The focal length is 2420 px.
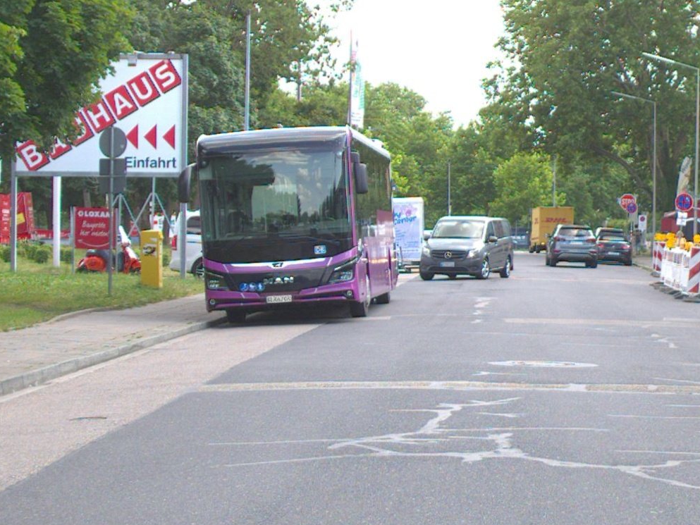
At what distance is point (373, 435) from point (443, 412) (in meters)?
2.07

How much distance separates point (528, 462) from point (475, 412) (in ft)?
12.5

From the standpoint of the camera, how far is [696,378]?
78.5 ft

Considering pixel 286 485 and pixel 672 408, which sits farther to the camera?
pixel 672 408

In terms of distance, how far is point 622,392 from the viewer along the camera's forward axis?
70.4 feet

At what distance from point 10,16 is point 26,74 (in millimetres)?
6237

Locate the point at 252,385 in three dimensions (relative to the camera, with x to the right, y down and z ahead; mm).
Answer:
(-908, 1144, 22653)

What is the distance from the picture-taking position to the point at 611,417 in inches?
742

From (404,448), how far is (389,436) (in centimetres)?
104

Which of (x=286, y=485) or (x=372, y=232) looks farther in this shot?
(x=372, y=232)

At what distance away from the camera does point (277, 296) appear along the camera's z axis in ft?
129

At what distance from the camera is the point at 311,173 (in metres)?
40.8

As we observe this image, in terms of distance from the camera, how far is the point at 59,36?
4013 centimetres

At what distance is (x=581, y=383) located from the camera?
899 inches

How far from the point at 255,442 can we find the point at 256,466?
1735 mm

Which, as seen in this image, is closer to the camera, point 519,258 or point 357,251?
point 357,251

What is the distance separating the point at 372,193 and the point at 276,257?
188 cm

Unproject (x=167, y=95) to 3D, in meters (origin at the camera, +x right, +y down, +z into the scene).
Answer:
(-4.39, -4.01, 58.57)

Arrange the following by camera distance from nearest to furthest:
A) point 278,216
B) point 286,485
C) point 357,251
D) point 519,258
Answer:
point 286,485, point 357,251, point 278,216, point 519,258

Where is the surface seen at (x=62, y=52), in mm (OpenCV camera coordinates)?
(-4764, -3460, 40307)

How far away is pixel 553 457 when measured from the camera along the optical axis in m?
15.7

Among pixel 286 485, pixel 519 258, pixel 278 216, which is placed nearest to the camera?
pixel 286 485

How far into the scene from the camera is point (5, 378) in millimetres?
23373
